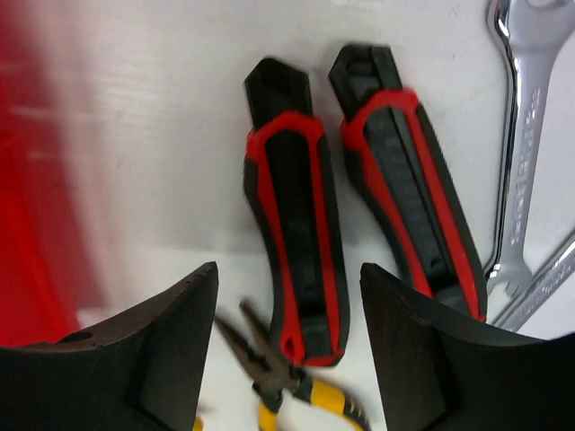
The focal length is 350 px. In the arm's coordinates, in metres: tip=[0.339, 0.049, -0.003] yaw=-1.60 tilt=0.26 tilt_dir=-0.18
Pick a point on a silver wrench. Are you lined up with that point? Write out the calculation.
Silver wrench: pixel (530, 33)
Going straight down, the gripper lands at: (287, 273)
Gap right in the picture ≈ 0.079 m
Gap up in the picture ≈ 0.088 m
Picture right, in the arm's axes = (cos(yaw), sin(yaw)) = (cos(-1.60), sin(-1.60)) = (-0.029, -1.000)
Picture up, in the arm's axes = (-sin(yaw), cos(yaw)) = (1.000, -0.029)
Move = gap right × picture right + gap up × picture up = 0.079 × (-0.029, -1.000) + 0.088 × (1.000, -0.029) = (0.086, -0.082) m
Goal = tip + move = (0.339, 0.049) + (0.086, -0.082) = (0.425, -0.033) m
Distance to move = √(0.086² + (-0.082)²) = 0.119 m
Lined up (within 0.02 m)? 0.119 ≥ 0.02, so no
